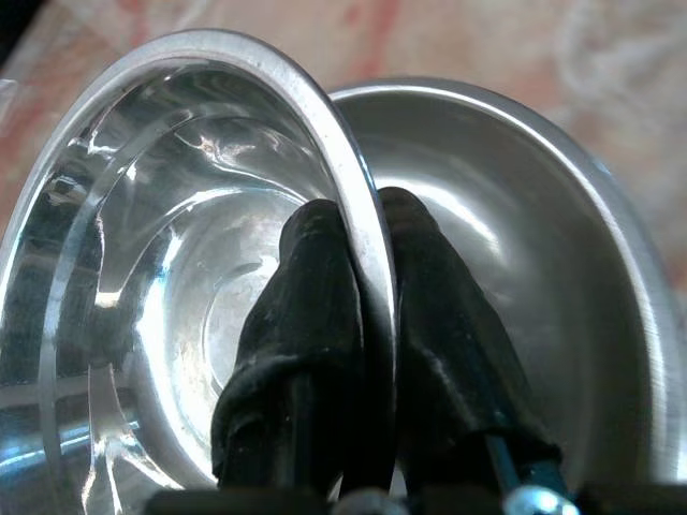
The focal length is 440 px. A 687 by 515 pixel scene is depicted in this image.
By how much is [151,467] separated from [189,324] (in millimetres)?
46

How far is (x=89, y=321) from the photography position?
152mm

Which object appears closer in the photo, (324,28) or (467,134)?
(467,134)

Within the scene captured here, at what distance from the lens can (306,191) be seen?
0.121m

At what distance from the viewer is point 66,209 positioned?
0.142 m

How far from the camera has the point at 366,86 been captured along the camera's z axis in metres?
0.155

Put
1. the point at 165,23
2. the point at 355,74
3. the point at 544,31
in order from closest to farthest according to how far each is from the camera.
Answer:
the point at 544,31, the point at 355,74, the point at 165,23

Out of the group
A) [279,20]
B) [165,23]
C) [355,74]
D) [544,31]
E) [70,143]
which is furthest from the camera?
[165,23]

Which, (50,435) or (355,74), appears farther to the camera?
(355,74)

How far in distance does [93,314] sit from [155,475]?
59 mm

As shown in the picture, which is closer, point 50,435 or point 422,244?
point 422,244

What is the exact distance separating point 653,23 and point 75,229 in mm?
206

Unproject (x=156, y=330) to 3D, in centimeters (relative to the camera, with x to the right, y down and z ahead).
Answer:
(-6.5, 2.9, 15.2)

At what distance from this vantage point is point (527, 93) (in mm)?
155

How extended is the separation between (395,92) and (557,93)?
57 millimetres

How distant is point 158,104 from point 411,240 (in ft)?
0.302

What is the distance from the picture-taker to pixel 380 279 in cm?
6.3

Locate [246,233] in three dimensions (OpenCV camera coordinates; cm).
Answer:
(-3.1, -0.5, 13.8)

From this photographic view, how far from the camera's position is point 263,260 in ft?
0.441

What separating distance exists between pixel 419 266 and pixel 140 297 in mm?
124

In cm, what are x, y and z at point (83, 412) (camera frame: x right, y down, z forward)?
(-8.7, 5.5, 14.5)

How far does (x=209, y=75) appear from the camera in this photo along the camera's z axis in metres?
0.102

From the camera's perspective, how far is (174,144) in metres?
0.134
